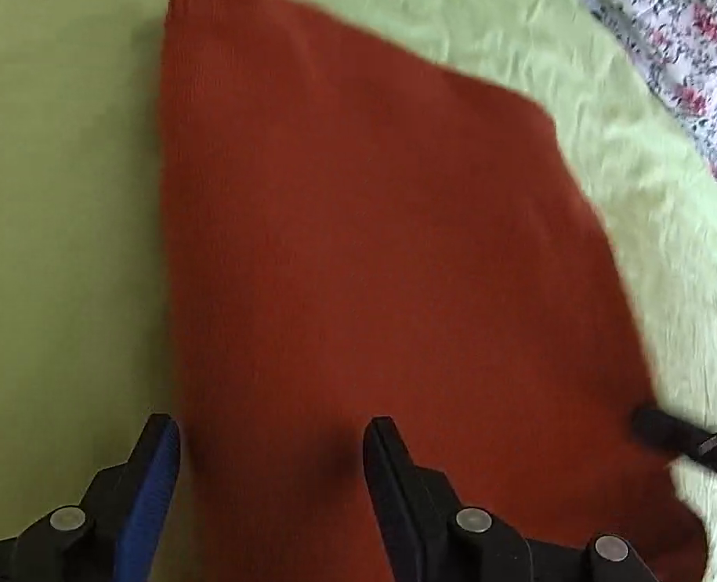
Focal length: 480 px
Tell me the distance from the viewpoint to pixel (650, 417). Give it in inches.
It's 7.3 in away.
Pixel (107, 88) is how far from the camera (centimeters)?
It's about 15.8 cm away.
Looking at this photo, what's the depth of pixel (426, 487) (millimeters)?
92 mm, roughly.
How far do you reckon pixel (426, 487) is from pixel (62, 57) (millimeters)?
195 mm or so.
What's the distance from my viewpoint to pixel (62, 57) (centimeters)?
Somewhere near 15.0 cm.
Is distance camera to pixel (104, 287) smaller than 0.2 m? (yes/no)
Yes.
